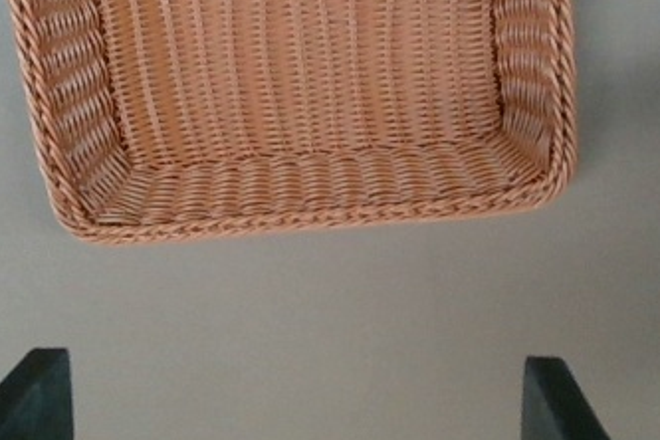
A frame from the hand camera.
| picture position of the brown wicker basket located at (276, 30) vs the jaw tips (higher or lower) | higher |
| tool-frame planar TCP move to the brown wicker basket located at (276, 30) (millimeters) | left by 40 / up by 83 |
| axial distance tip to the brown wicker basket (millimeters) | 381 |
